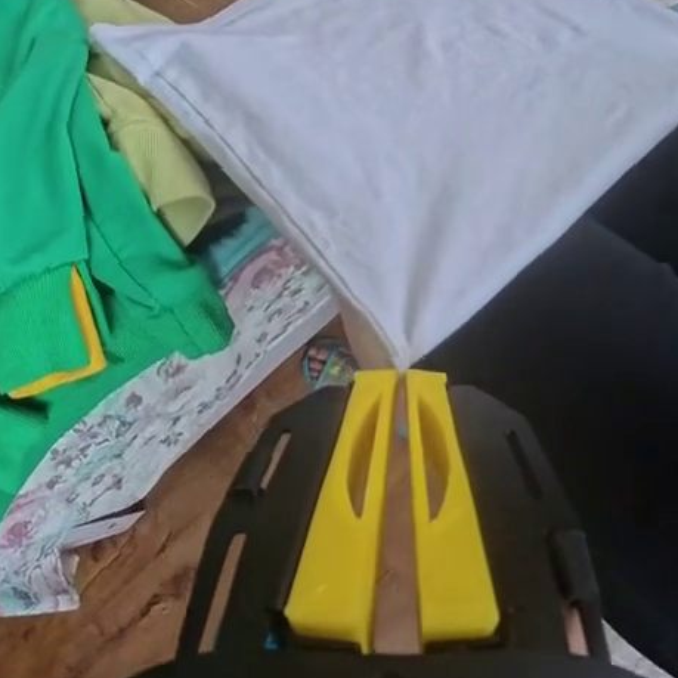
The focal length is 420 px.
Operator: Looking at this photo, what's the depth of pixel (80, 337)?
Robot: 23.4 cm, roughly.
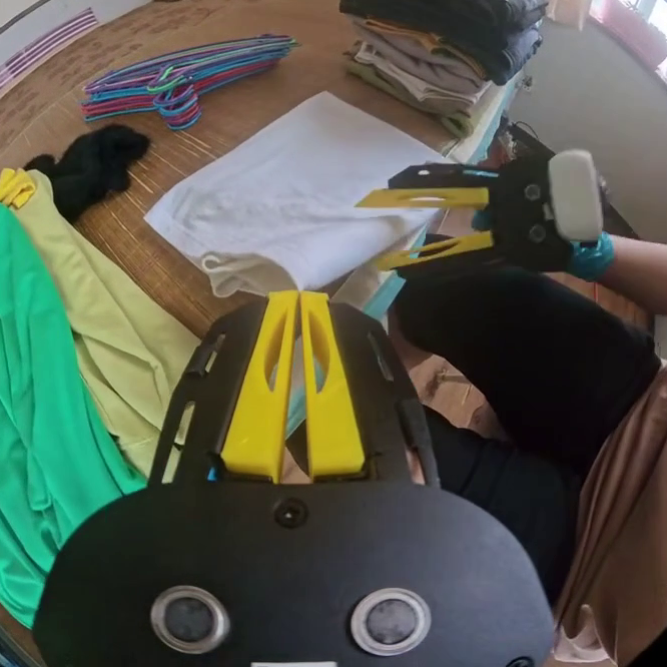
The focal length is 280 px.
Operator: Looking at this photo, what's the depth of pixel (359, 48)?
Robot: 45.3 cm, roughly.
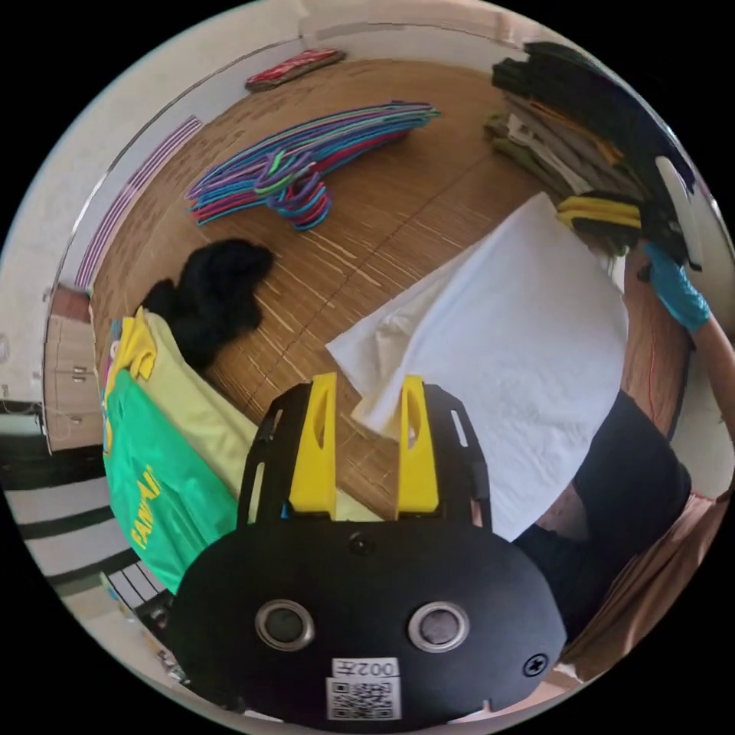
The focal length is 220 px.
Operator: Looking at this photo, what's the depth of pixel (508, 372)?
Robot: 20.7 cm, roughly.
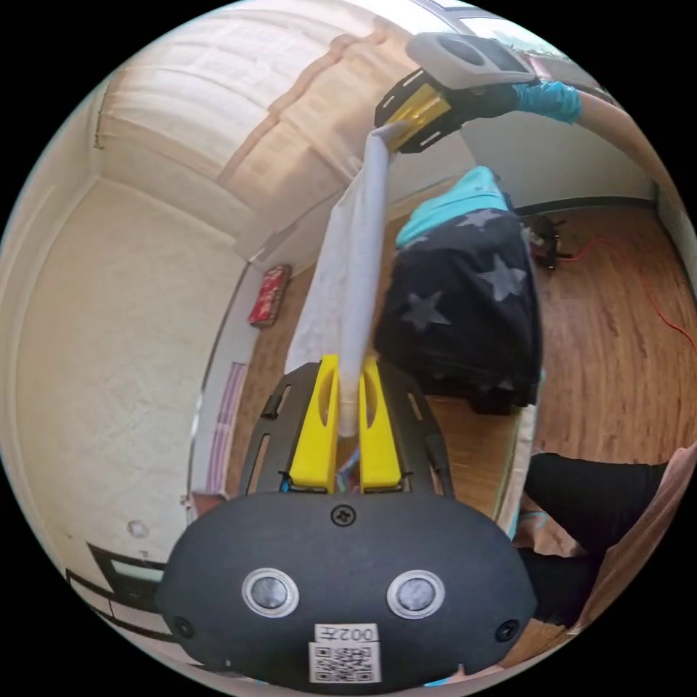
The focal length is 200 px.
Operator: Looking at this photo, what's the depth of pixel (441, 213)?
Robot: 33.3 cm, roughly.
